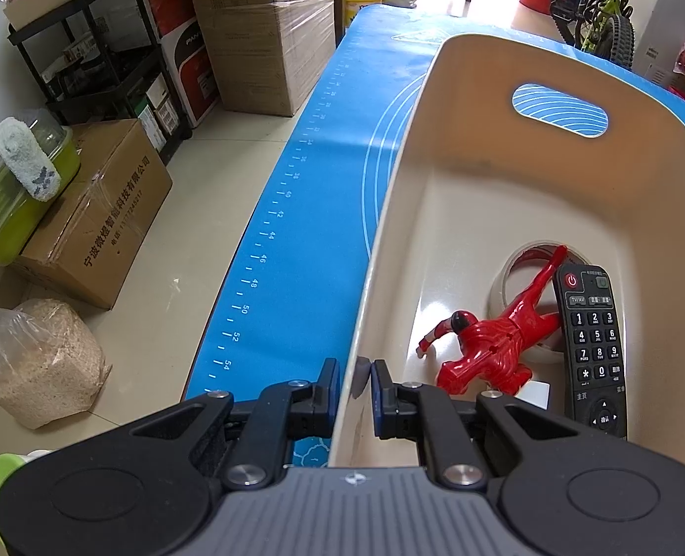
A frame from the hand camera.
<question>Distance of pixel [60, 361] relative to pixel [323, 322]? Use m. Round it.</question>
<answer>0.62 m</answer>
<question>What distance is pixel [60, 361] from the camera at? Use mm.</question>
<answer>539 mm</answer>
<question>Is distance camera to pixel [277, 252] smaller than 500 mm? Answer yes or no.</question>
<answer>yes</answer>
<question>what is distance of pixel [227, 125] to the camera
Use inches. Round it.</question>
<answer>39 in</answer>
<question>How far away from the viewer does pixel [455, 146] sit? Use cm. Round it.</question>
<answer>27 cm</answer>
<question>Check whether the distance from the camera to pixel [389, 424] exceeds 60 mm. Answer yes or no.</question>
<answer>yes</answer>
